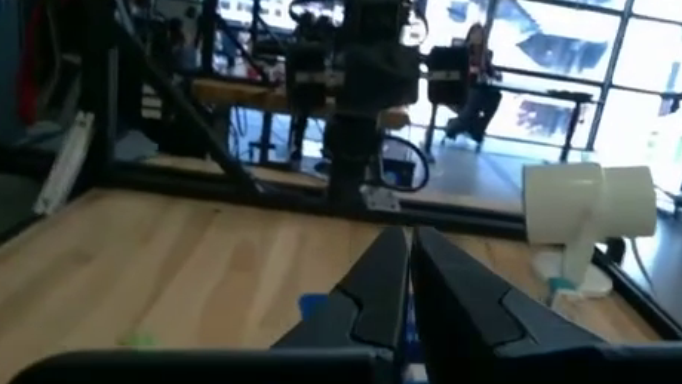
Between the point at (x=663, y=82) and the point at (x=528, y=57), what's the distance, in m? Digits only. 1.16
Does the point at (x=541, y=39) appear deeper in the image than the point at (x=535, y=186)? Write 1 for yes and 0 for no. 1
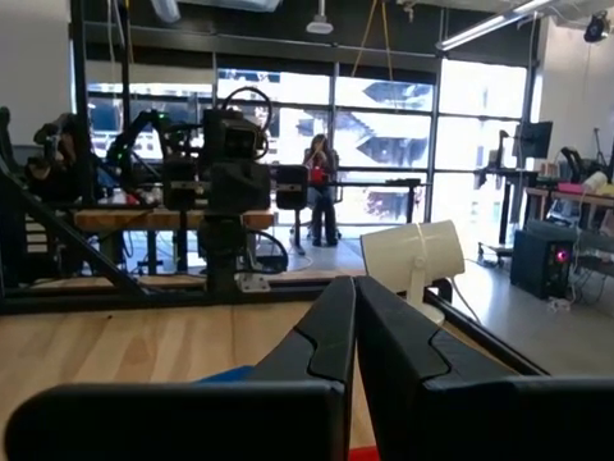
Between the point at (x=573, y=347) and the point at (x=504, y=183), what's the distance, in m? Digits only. 1.89
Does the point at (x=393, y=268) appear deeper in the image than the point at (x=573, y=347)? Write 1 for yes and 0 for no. 0
